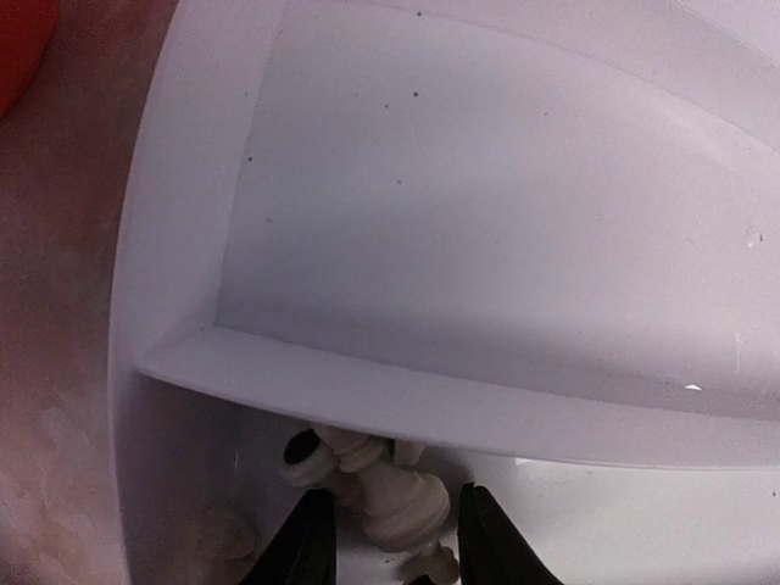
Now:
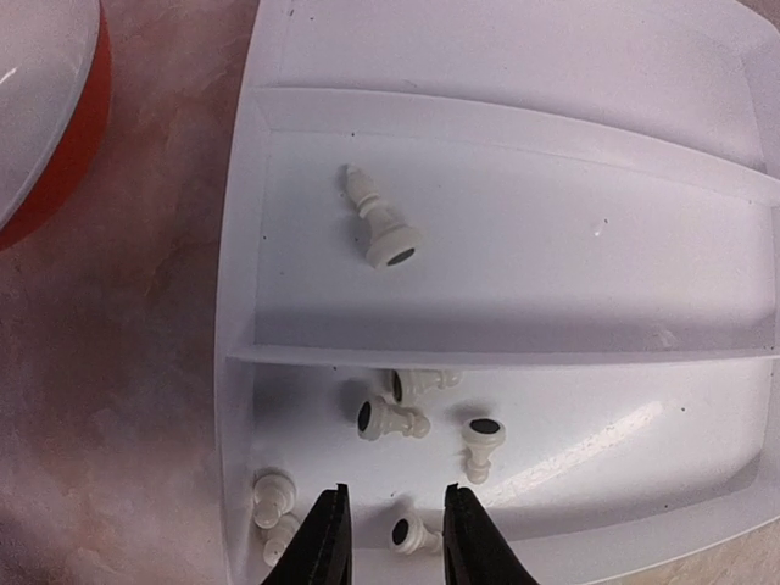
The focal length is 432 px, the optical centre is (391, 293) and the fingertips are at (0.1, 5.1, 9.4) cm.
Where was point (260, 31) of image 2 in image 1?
out of view
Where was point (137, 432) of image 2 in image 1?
[91, 445]
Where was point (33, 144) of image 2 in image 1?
out of view
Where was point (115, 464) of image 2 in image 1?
[69, 477]
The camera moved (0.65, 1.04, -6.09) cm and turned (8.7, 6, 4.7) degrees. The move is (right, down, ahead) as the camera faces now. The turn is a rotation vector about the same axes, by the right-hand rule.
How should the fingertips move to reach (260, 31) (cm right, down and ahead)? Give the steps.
Same point in image 1: out of view, so can't triangulate
Depth ≈ 12.8 cm
Right of the camera ≈ -4.6 cm
Down from the camera ≈ -9.2 cm
From the fingertips = (right, down, depth) - fingertips = (-4.6, -9.2, 12.8) - (0.1, 5.1, 9.4) = (-4.7, -14.3, 3.4) cm
Between the fingers? no
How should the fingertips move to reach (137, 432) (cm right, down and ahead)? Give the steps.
Same point in image 1: (91, 445)
Lens distortion: too large to triangulate
Depth ≈ 14.0 cm
Right of the camera ≈ -9.8 cm
Down from the camera ≈ 5.3 cm
From the fingertips = (right, down, depth) - fingertips = (-9.8, 5.3, 14.0) - (0.1, 5.1, 9.4) = (-9.9, 0.2, 4.6) cm
Between the fingers? no
